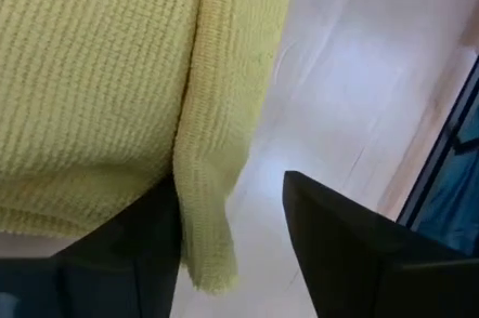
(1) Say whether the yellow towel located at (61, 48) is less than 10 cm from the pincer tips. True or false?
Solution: true
